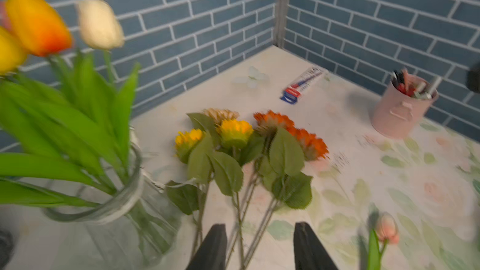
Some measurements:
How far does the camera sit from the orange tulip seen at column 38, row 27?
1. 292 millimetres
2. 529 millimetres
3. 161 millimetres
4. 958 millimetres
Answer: 3
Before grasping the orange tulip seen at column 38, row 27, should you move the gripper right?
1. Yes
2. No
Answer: 2
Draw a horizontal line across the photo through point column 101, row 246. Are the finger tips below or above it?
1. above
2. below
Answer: 1
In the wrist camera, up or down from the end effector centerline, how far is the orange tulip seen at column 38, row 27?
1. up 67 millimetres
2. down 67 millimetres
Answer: 1
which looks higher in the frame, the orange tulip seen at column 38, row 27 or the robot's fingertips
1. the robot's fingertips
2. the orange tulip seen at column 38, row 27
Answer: 2
